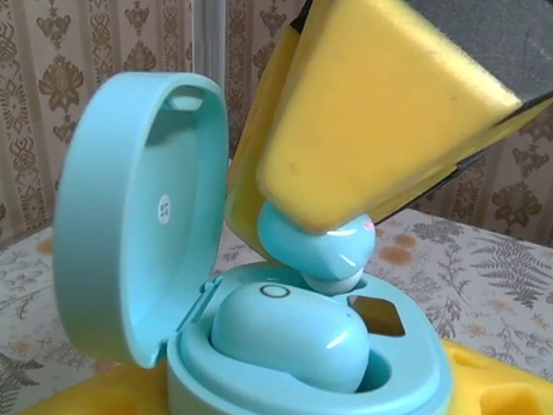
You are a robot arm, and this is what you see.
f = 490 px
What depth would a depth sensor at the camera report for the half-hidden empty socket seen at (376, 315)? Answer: 7.9 cm
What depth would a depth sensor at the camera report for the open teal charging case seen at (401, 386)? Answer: 5.8 cm
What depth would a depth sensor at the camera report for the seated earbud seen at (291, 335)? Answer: 5.8 cm
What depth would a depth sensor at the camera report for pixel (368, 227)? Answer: 8.7 cm
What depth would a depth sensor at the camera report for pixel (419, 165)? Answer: 7.5 cm
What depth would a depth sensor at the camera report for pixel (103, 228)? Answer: 4.9 cm
